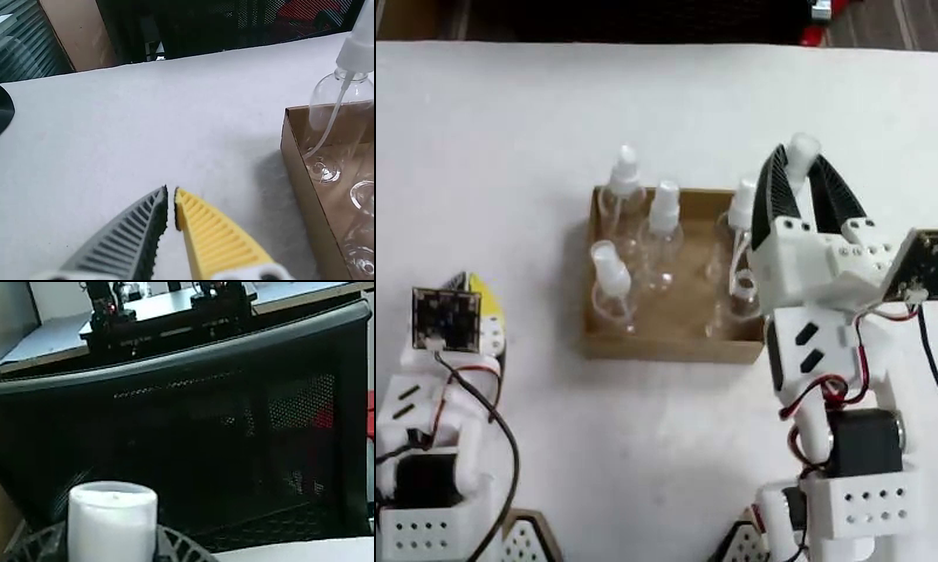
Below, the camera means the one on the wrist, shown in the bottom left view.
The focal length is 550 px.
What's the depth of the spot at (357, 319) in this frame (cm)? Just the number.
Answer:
53.1
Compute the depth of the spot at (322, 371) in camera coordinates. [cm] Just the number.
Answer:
57.1
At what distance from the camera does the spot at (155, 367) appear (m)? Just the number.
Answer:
0.531
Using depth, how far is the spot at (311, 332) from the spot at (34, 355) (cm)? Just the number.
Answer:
140.0
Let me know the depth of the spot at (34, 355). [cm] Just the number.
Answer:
178.5
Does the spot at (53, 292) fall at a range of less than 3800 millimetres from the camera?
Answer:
yes
